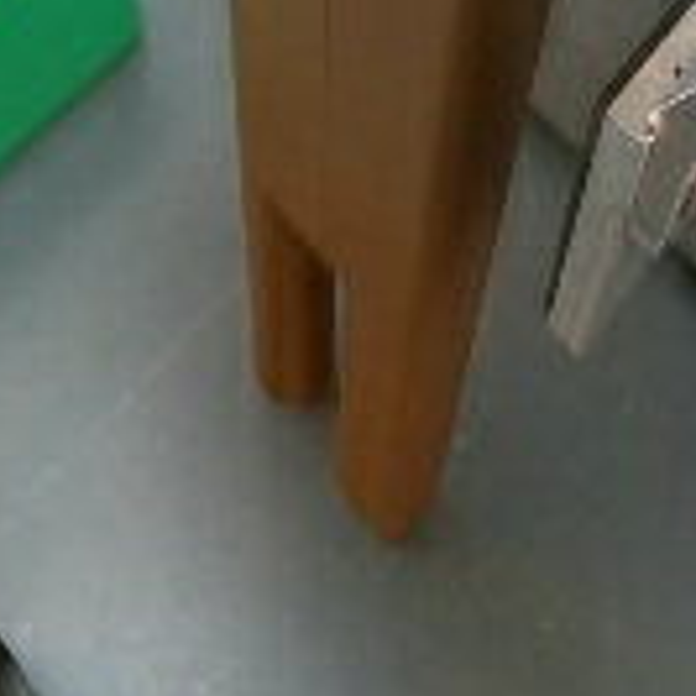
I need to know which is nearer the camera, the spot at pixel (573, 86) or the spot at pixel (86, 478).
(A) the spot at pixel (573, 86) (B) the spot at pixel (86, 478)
B
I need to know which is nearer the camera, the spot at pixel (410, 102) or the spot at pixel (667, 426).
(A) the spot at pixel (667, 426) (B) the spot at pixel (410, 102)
B
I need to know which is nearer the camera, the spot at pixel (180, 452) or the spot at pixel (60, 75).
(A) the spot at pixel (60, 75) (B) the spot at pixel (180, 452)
B
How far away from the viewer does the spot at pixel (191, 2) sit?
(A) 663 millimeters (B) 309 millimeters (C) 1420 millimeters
B
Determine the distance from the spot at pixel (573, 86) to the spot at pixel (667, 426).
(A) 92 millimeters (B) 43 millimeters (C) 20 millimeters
A
